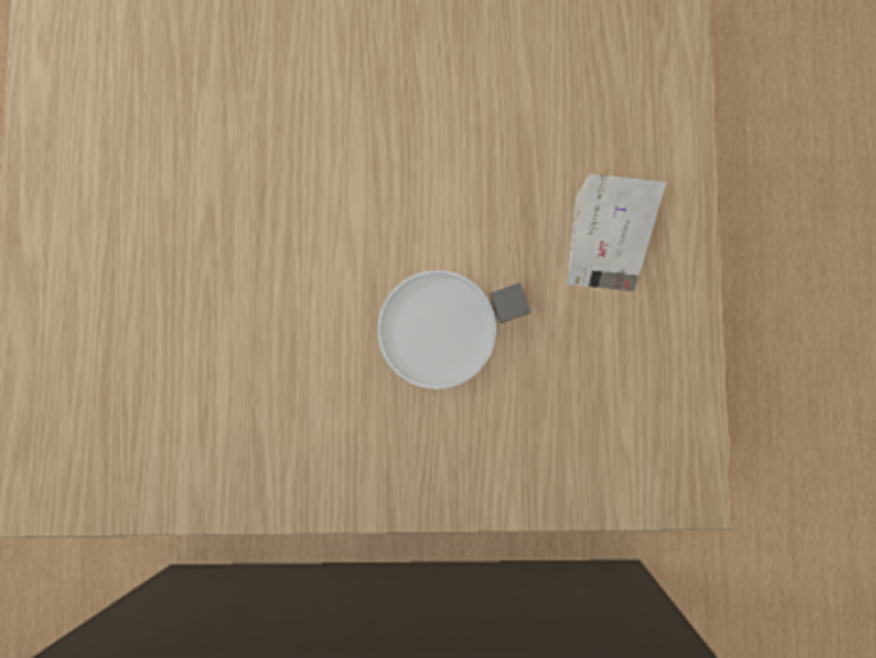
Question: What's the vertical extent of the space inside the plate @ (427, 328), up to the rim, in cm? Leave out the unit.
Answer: 1.0

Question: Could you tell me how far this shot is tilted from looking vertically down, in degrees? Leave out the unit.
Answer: 4

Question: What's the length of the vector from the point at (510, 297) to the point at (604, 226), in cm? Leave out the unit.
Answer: 16.1

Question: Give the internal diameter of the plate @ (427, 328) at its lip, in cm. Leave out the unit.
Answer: 16.1

